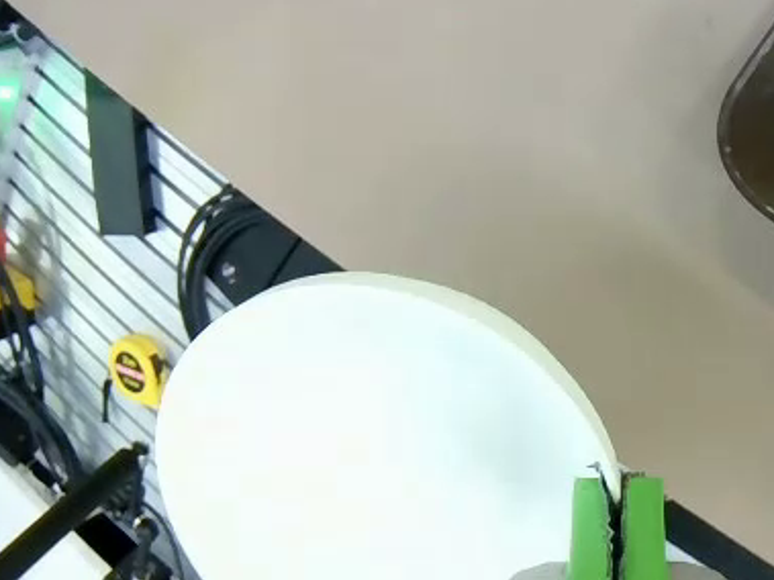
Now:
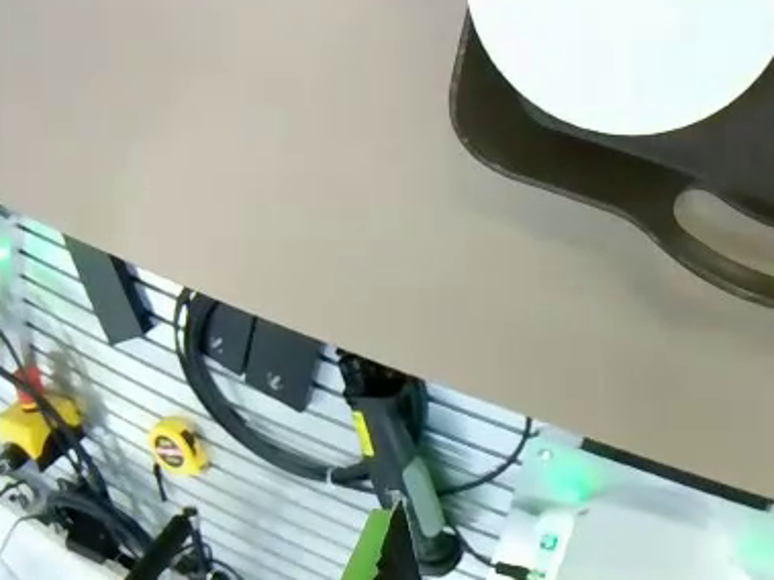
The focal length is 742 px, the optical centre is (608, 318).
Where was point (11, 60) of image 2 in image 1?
out of view
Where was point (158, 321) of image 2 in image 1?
[165, 226]
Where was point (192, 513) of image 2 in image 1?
[142, 451]
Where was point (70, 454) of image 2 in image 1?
[13, 338]
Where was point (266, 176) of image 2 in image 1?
[418, 105]
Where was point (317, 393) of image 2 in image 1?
hidden
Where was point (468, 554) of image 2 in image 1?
hidden
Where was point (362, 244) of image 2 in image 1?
[515, 224]
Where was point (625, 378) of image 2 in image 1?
[767, 463]
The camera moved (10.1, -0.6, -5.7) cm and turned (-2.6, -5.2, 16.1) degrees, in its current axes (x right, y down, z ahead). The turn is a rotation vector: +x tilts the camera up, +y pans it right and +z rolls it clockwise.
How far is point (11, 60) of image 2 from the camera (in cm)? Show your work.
In image 1: out of view, so can't triangulate
Estimated depth ~ 34.2 cm
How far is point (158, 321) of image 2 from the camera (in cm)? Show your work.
In image 1: (165, 226)
Lens distortion: too large to triangulate
Estimated depth ~ 59.5 cm
